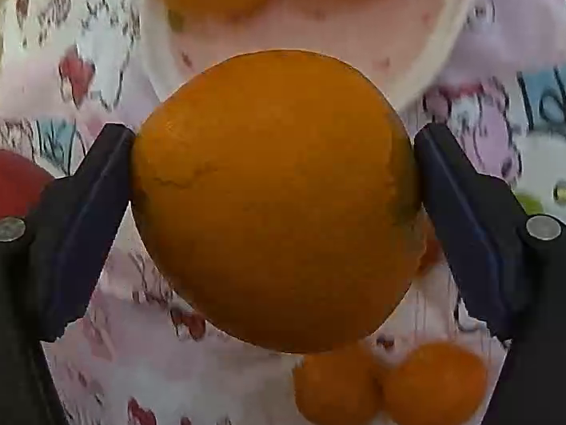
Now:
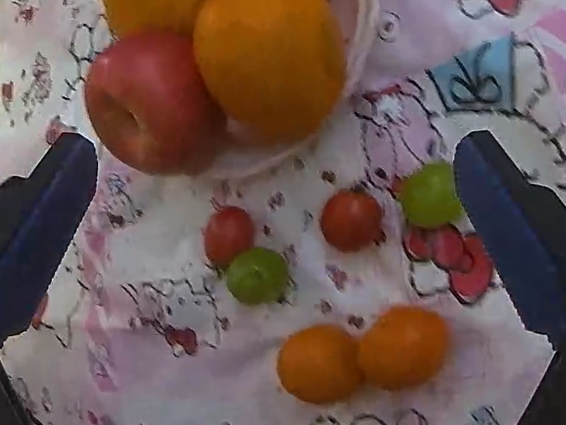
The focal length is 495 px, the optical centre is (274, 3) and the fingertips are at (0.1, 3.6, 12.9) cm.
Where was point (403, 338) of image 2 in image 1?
[439, 381]
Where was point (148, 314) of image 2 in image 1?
[154, 290]
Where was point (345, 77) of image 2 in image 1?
[422, 64]
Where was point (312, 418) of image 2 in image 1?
out of view
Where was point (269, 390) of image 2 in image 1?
[277, 396]
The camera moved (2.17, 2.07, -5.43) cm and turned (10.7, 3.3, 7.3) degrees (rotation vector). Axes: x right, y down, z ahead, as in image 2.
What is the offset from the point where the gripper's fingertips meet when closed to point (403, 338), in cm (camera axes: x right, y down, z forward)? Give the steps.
Same point in image 1: (439, 381)
Lens distortion: too large to triangulate
Depth by eye ≈ 16.8 cm
Right of the camera ≈ 5.5 cm
Down from the camera ≈ 14.1 cm
From the fingertips = (right, down, depth) − fingertips = (5.5, 14.1, 16.8) − (0.1, 3.6, 12.9) = (5.4, 10.5, 3.9) cm
Is that point where the fingertips would close? no
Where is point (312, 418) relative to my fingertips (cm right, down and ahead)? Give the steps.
Same point in image 1: out of view, so can't triangulate
Depth by eye ≈ 18.9 cm
Right of the camera ≈ 2.0 cm
Down from the camera ≈ 21.6 cm
From the fingertips = (right, down, depth) − fingertips = (2.0, 21.6, 18.9) − (0.1, 3.6, 12.9) = (1.9, 18.0, 6.0) cm
Is that point where the fingertips would close? no
